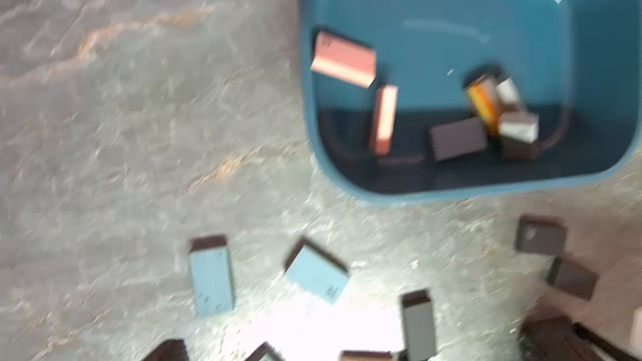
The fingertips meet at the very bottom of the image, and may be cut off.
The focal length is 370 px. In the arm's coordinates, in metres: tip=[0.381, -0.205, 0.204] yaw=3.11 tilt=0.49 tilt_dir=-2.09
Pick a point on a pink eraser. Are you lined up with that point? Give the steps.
Pink eraser: pixel (343, 58)
Going straight down, the gripper lands at: (306, 207)
Gap right in the image ≈ 0.025 m
Gap up in the image ≈ 0.102 m
Image right, in the arm's axes = (cos(yaw), sin(yaw)) = (cos(3.11), sin(3.11)) = (-1.000, 0.032)
Image up, in the arm's axes = (-sin(yaw), cos(yaw)) = (-0.032, -1.000)
Move = gap right * image right + gap up * image up = 0.025 * (-1.000, 0.032) + 0.102 * (-0.032, -1.000) = (-0.028, -0.101) m
New position = tip + move = (0.381, -0.205) + (-0.028, -0.101) = (0.353, -0.306) m
Length of the move = sqrt((-0.028)^2 + (-0.101)^2) = 0.105 m
Lined up (within 0.02 m)? 0.105 >= 0.02, so no
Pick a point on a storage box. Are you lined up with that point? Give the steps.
Storage box: pixel (604, 47)
Going straight down, the gripper lands at: (306, 207)
Gap right in the image ≈ 0.231 m
Gap up in the image ≈ 0.114 m
Image right, in the arm's axes = (cos(yaw), sin(yaw)) = (cos(3.11), sin(3.11)) = (-1.000, 0.032)
Image up, in the arm's axes = (-sin(yaw), cos(yaw)) = (-0.032, -1.000)
Move = gap right * image right + gap up * image up = 0.231 * (-1.000, 0.032) + 0.114 * (-0.032, -1.000) = (-0.235, -0.107) m
New position = tip + move = (0.381, -0.205) + (-0.235, -0.107) = (0.146, -0.312) m
Length of the move = sqrt((-0.235)^2 + (-0.107)^2) = 0.258 m
Lined up (within 0.02 m)? 0.258 >= 0.02, so no
